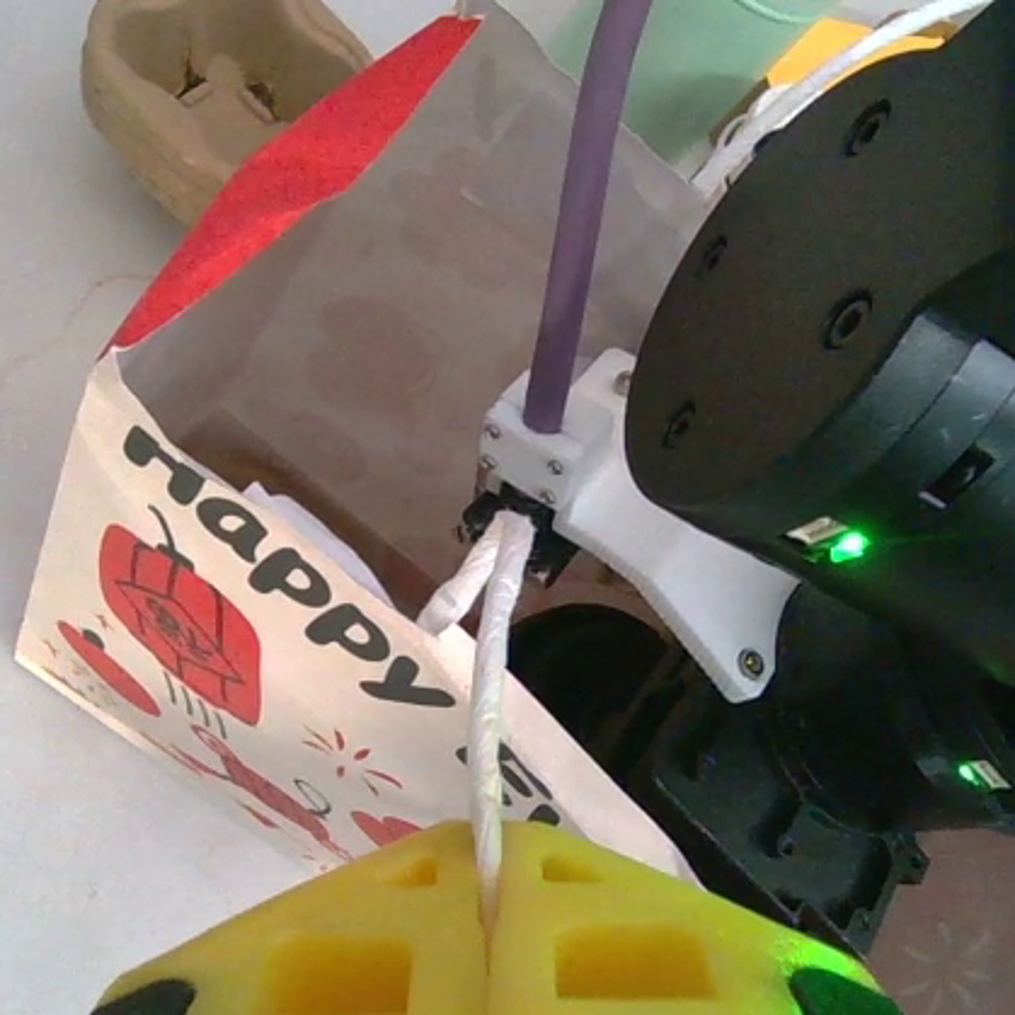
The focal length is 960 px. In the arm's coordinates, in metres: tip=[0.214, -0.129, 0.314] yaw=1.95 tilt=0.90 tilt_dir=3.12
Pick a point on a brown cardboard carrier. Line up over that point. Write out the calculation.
Brown cardboard carrier: pixel (211, 64)
Going straight down, the gripper lands at: (135, 876)
Offset right in the picture ≈ -0.010 m, after correcting for the viewing angle (in raw pixels, the point is right of the landing spot)
Offset up in the picture ≈ 0.333 m
Picture right, in the arm's axes = (cos(yaw), sin(yaw)) = (cos(1.95), sin(1.95)) = (-0.370, 0.929)
Picture up, in the arm's axes = (-sin(yaw), cos(yaw)) = (-0.929, -0.370)
Move = offset right * picture right + offset up * picture up = -0.010 * (-0.370, 0.929) + 0.333 * (-0.929, -0.370) = (-0.306, -0.133) m
Target = tip + move = (0.214, -0.129) + (-0.306, -0.133) = (-0.092, -0.262) m
Distance to move = sqrt((-0.306)^2 + (-0.133)^2) = 0.334 m
Lined up already (within 0.02 m)? 0.334 >= 0.02, so no
